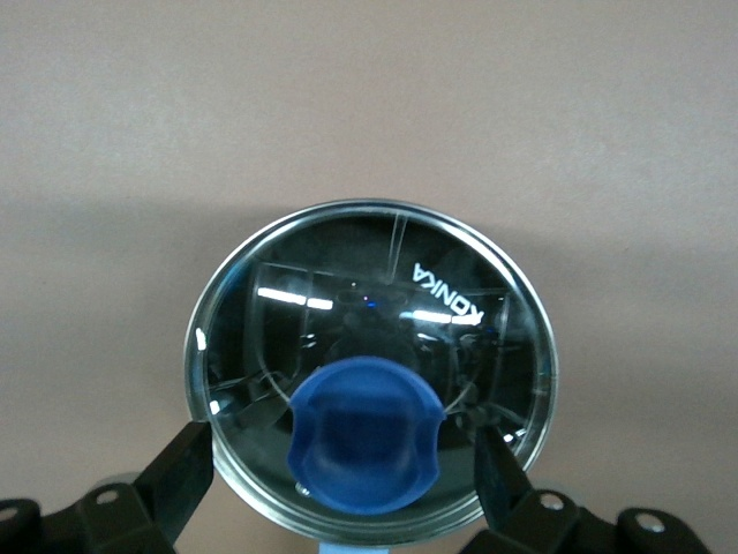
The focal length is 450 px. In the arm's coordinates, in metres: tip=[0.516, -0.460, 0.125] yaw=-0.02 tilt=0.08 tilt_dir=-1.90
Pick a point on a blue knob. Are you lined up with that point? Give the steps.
Blue knob: pixel (363, 446)
Going straight down, the gripper lands at: (344, 451)
Offset right in the picture ≈ 0.007 m
Offset up in the picture ≈ 0.004 m
Picture right, in the arm's axes = (cos(yaw), sin(yaw)) = (cos(-0.02), sin(-0.02)) = (1.000, -0.020)
Picture up, in the arm's axes = (-sin(yaw), cos(yaw)) = (0.020, 1.000)
Move = offset right × picture right + offset up × picture up = 0.007 × (1.000, -0.020) + 0.004 × (0.020, 1.000) = (0.007, 0.004) m
New position = tip + move = (0.516, -0.460) + (0.007, 0.004) = (0.523, -0.456) m
Length of the move = √(0.007² + 0.004²) = 0.008 m
Lined up (within 0.02 m)? 0.008 < 0.02, so yes
